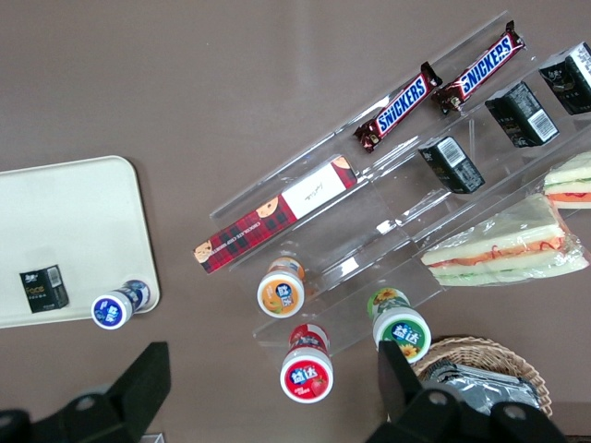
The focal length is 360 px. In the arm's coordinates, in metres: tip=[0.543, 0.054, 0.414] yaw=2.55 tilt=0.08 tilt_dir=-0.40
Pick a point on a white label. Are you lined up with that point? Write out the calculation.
White label: pixel (308, 194)
Where the gripper would land: (315, 217)
Offset right in the picture ≈ -0.003 m
Offset up in the picture ≈ 0.045 m
Picture right, in the arm's axes = (cos(yaw), sin(yaw)) = (cos(2.55), sin(2.55)) = (-0.830, 0.558)
Picture up, in the arm's axes = (-sin(yaw), cos(yaw)) = (-0.558, -0.830)
Move = offset right × picture right + offset up × picture up = -0.003 × (-0.830, 0.558) + 0.045 × (-0.558, -0.830) = (-0.023, -0.039) m
New position = tip + move = (0.543, 0.054) + (-0.023, -0.039) = (0.520, 0.015) m
Length of the move = √((-0.023)² + (-0.039)²) = 0.045 m
Lined up (within 0.02 m)? 0.045 ≥ 0.02, so no
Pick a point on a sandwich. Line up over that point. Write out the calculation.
Sandwich: pixel (522, 244)
Where the gripper would land: (315, 217)
Offset right in the picture ≈ 0.201 m
Offset up in the picture ≈ 0.002 m
Picture right, in the arm's axes = (cos(yaw), sin(yaw)) = (cos(2.55), sin(2.55)) = (-0.830, 0.558)
Picture up, in the arm's axes = (-sin(yaw), cos(yaw)) = (-0.558, -0.830)
Move = offset right × picture right + offset up × picture up = 0.201 × (-0.830, 0.558) + 0.002 × (-0.558, -0.830) = (-0.168, 0.110) m
New position = tip + move = (0.543, 0.054) + (-0.168, 0.110) = (0.375, 0.164) m
Length of the move = √((-0.168)² + 0.110²) = 0.201 m
Lined up before moving (within 0.02 m)? 0.201 ≥ 0.02, so no
